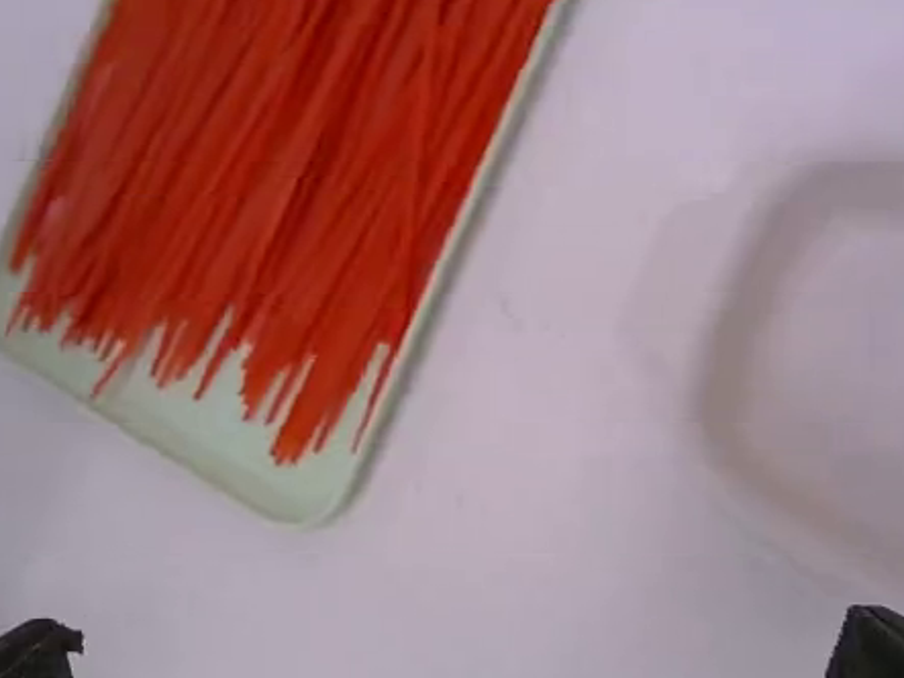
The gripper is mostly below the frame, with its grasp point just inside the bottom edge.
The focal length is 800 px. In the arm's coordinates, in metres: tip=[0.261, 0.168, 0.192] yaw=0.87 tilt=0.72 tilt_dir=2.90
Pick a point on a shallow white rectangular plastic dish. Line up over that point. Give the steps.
Shallow white rectangular plastic dish: at (207, 433)
Going straight down, the gripper lands at: (681, 556)
Error right in the image ≈ -0.219 m
Error up in the image ≈ 0.057 m
Image right, in the arm's axes = (cos(yaw), sin(yaw)) = (cos(0.87), sin(0.87)) = (0.645, 0.764)
Image up, in the arm's axes = (-sin(yaw), cos(yaw)) = (-0.764, 0.645)
Move = error right · image right + error up · image up = -0.219 · (0.645, 0.764) + 0.057 · (-0.764, 0.645) = (-0.185, -0.131) m
Target = tip + move = (0.261, 0.168) + (-0.185, -0.131) = (0.076, 0.037) m
Length of the move = √((-0.185)² + (-0.131)²) = 0.227 m
Lined up to begin with (within 0.02 m)? 0.227 ≥ 0.02, so no
